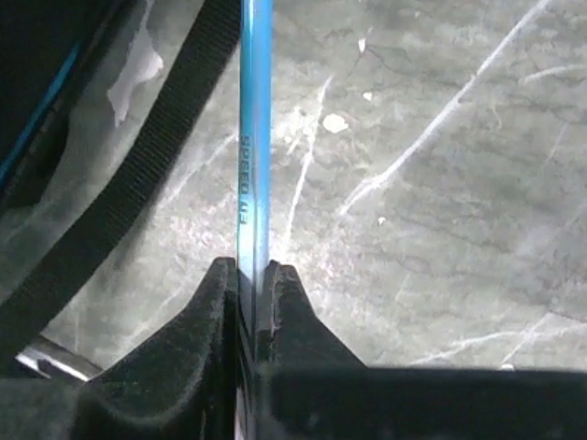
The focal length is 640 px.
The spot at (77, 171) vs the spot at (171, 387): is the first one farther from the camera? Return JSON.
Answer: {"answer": true}
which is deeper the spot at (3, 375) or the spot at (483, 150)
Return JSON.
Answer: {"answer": "spot at (3, 375)"}
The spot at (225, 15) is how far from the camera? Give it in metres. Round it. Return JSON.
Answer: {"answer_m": 0.23}
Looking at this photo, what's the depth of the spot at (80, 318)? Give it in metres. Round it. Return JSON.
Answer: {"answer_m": 0.28}
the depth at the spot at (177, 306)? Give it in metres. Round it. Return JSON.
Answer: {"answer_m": 0.26}
